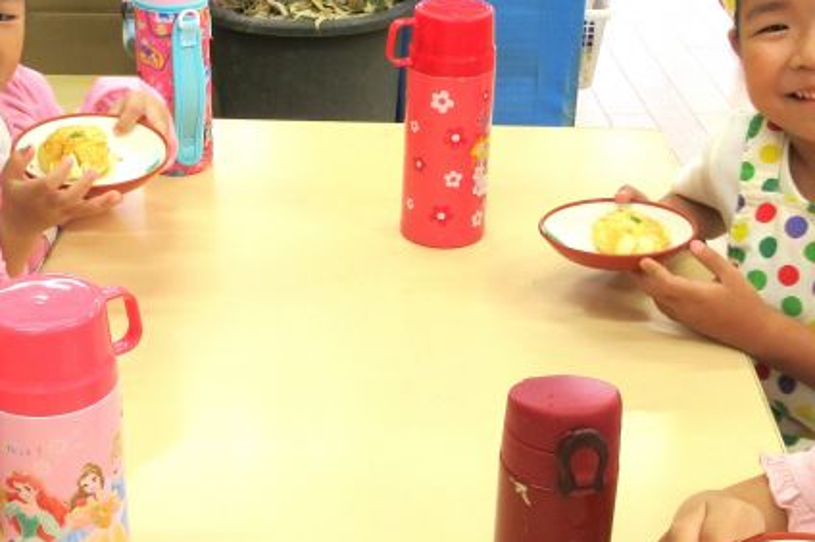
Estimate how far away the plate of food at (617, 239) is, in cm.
138.2
